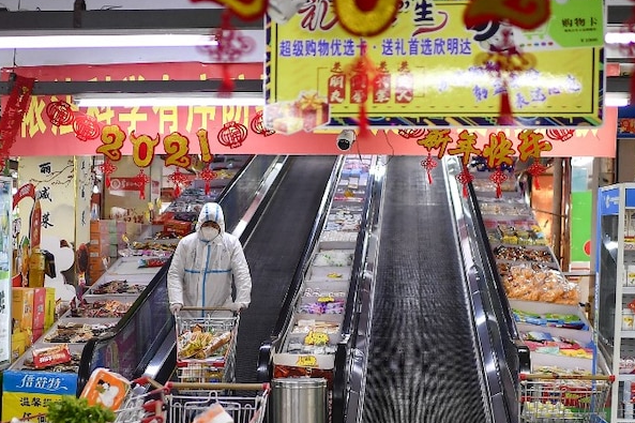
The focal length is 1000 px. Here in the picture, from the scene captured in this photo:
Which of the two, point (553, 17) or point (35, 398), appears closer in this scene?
point (553, 17)

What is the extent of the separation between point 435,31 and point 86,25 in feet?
8.59

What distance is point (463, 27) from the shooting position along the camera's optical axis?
6369 millimetres

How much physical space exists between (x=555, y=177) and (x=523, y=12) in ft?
63.3

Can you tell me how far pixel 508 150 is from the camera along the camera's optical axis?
11853 mm

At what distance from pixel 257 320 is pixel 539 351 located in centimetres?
369

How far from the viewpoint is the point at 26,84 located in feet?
34.4

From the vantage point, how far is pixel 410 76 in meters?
6.43

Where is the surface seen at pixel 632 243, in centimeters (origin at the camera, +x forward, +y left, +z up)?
(734, -232, -24)

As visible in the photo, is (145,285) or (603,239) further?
(145,285)

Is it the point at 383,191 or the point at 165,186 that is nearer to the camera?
the point at 383,191

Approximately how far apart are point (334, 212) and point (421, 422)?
7.46 m

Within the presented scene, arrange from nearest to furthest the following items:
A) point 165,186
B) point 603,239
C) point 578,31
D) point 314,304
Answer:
point 578,31 < point 603,239 < point 314,304 < point 165,186

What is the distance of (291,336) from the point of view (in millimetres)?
11154

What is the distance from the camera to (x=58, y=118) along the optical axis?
470 inches

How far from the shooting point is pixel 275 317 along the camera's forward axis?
12994mm

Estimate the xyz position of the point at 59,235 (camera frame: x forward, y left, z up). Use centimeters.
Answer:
(1714, 440, -40)

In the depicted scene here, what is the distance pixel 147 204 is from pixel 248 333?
10.0m

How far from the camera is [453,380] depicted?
10.9 m

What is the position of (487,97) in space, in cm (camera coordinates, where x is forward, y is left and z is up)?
(649, -110, 74)

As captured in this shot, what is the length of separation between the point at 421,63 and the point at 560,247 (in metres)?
16.3

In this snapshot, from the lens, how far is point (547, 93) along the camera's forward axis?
6.43 m

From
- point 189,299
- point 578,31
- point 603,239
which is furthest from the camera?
point 189,299
